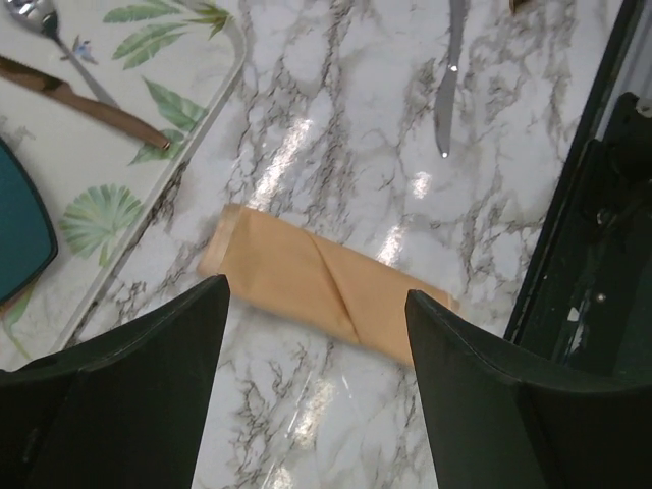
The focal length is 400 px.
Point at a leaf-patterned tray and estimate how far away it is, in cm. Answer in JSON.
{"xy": [166, 58], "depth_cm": 38.6}
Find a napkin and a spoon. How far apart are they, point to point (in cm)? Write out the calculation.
Napkin: pixel (295, 274), depth ~ 36.6 cm
Spoon: pixel (37, 15), depth ~ 34.9 cm
Difference across the image ~ 32.3 cm
Depth difference = 36.6 - 34.9 = 1.7 cm
Total distance = sqrt(difference across the image**2 + depth difference**2) = sqrt(32.3**2 + 1.7**2) = 32.3 cm
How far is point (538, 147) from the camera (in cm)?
48.6
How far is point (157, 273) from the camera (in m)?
0.358
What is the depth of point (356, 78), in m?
0.440
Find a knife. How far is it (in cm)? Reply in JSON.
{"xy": [48, 86], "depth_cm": 35.2}
